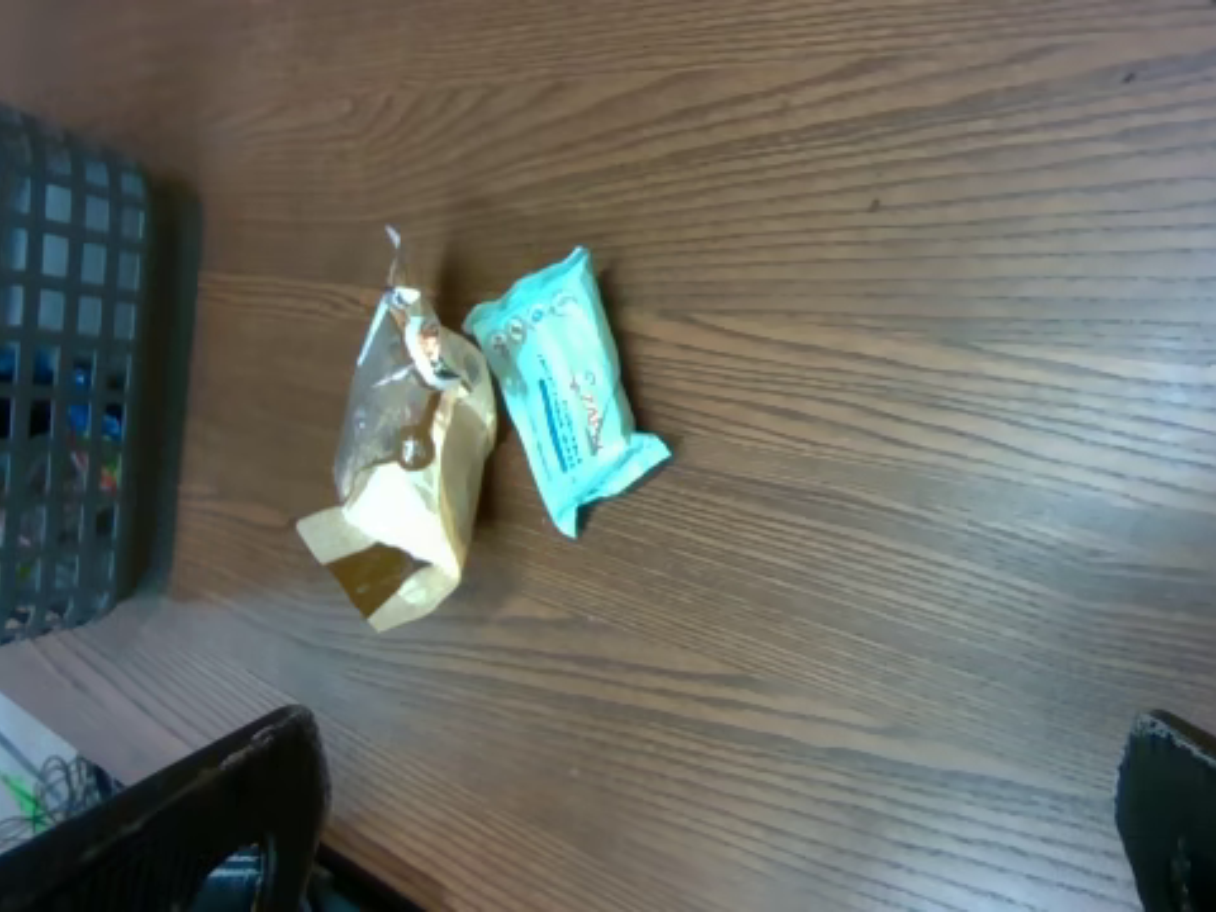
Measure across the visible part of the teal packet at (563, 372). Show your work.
Real size: about 12.0 cm
Endpoints: (521, 280), (618, 492)
Size in the image = sqrt((618 - 521)^2 + (492 - 280)^2) = 233 px
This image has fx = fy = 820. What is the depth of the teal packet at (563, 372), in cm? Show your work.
Distance = focal length * real size / size in the image = 820 * 12.0 / 233 = 42.2 cm
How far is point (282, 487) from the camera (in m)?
0.572
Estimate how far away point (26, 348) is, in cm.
53.0
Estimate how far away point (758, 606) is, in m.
0.382
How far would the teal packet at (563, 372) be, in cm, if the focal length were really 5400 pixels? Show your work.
Distance = focal length * real size / size in the image = 5400 * 12.0 / 233 = 278.1 cm
